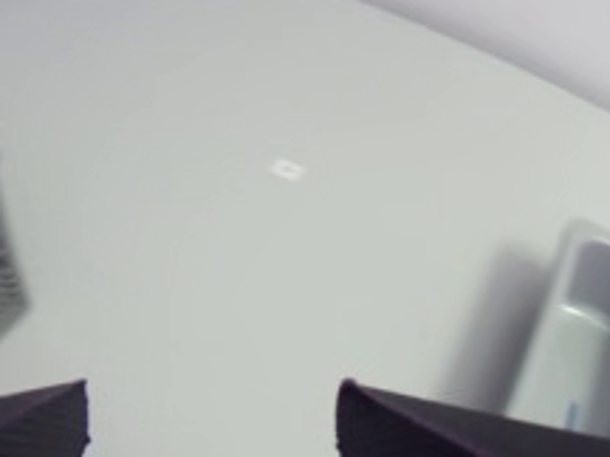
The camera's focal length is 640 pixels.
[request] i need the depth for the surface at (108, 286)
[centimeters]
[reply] Somewhere near 35.9 cm.
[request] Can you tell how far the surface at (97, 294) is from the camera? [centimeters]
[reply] Roughly 35.4 cm from the viewpoint.
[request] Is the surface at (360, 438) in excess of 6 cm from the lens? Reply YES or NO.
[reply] YES
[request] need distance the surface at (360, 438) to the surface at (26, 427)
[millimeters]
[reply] I get 56 mm.
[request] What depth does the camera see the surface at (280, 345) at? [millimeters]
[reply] I'd estimate 350 mm.
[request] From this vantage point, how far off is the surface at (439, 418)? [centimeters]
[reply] It's 8.8 cm away.
